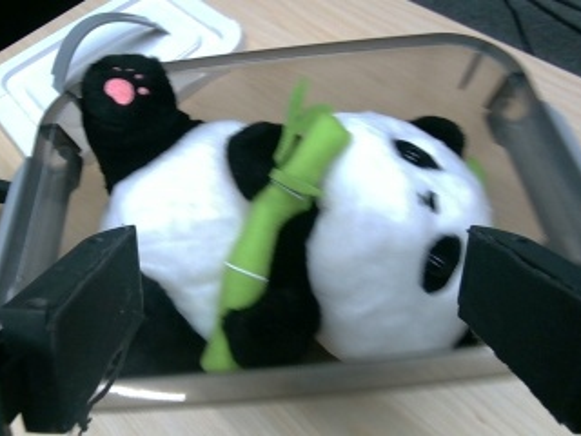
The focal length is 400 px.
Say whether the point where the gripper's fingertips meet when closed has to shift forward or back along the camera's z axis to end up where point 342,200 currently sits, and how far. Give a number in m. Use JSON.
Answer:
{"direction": "forward", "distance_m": 0.059}

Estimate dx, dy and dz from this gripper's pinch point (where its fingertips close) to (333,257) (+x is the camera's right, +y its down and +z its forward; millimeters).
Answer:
(17, 11, 61)

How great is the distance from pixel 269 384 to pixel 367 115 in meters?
0.15

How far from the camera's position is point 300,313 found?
0.17 m

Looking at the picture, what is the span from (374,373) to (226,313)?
64mm

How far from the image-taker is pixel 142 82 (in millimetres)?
174

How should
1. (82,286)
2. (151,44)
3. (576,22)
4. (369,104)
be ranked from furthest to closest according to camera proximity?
1. (576,22)
2. (151,44)
3. (369,104)
4. (82,286)

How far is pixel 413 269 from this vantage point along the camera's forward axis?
0.17 meters

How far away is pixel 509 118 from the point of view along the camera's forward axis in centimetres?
19.6

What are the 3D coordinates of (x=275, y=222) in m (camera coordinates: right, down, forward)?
(-0.007, 0.002, 0.173)

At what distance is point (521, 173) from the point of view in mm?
191

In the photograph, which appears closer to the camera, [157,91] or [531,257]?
[531,257]

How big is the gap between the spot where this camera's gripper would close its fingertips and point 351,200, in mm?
63

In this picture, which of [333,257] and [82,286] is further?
[333,257]

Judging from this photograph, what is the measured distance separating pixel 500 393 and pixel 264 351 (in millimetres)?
170

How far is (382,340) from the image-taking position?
0.18m

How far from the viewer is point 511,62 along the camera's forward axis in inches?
7.73

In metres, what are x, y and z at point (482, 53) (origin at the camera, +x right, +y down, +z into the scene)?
(0.095, -0.082, 0.201)

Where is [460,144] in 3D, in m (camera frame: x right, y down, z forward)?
(0.097, -0.042, 0.231)

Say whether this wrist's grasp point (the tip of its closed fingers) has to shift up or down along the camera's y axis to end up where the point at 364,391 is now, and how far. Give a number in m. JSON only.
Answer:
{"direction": "down", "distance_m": 0.049}

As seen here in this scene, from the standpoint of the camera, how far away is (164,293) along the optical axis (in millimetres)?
164

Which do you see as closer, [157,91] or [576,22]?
[157,91]

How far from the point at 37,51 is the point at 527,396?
1.680ft

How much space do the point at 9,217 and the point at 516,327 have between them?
0.20 metres

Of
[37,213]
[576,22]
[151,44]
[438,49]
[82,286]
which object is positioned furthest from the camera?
[576,22]

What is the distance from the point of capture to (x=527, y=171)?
0.19m

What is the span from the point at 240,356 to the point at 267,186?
2.83 inches
